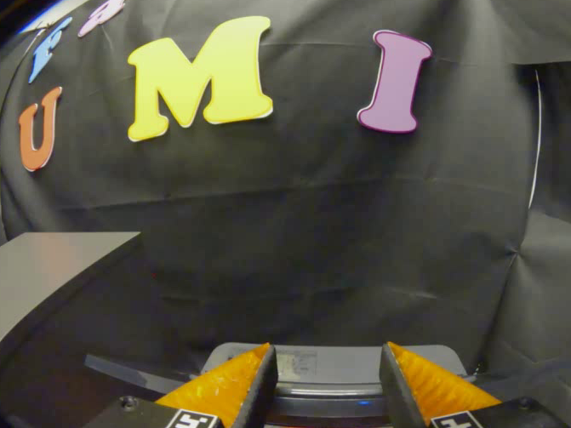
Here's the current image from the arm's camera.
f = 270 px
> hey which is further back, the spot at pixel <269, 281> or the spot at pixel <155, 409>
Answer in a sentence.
The spot at pixel <269, 281>, it's more distant.
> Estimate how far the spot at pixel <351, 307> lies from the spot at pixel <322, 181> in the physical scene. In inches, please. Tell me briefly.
Straight line: 12.0 inches.
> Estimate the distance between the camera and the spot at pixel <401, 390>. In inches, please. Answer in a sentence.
The spot at pixel <401, 390> sits about 3.0 inches away.
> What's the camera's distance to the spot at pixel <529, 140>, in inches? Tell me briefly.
Looks like 13.7 inches.
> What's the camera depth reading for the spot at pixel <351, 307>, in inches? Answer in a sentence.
The depth is 21.0 inches.
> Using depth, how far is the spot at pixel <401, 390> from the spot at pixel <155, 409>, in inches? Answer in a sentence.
They're about 3.7 inches apart.
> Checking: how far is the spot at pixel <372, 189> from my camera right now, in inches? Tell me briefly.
Roughly 18.7 inches.
